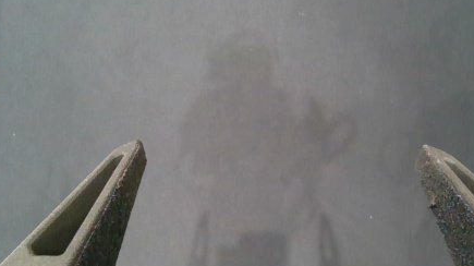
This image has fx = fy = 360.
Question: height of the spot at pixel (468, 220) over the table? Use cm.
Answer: 22.6

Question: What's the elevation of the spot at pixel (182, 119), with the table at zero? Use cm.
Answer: 0.0

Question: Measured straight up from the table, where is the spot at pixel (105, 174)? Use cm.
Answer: 21.9

